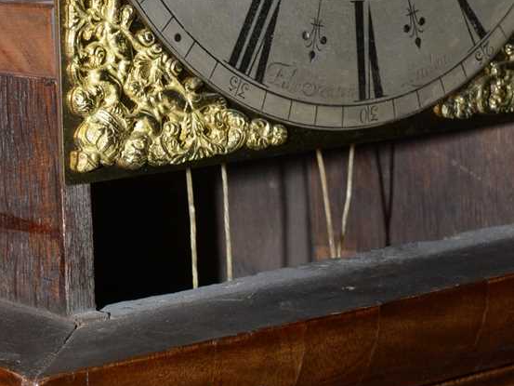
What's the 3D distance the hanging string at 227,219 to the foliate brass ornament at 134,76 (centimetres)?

18.9

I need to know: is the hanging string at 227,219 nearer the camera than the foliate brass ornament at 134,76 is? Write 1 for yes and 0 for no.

0

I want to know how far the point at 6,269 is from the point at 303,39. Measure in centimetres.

13.7

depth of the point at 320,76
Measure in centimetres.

102.5

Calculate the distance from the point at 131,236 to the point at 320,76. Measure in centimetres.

22.9

